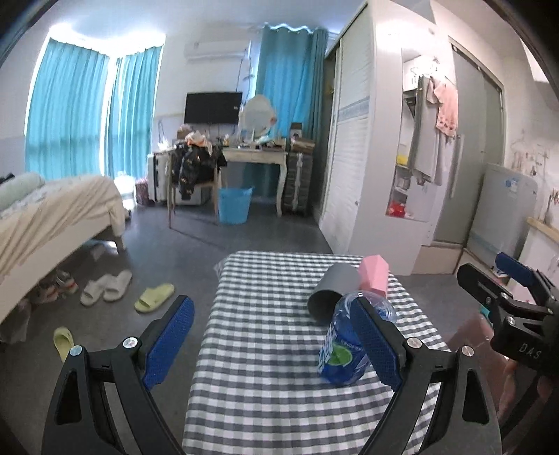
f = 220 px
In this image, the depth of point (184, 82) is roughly 2.12 meters.
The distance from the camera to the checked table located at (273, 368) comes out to 0.24 meters.
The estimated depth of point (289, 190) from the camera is 2.31 meters.
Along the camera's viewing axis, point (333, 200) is 1.78 meters out.
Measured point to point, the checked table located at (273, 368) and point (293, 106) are 2.73 meters apart.
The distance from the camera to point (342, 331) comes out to 0.19 meters.
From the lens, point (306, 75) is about 2.08 meters away.
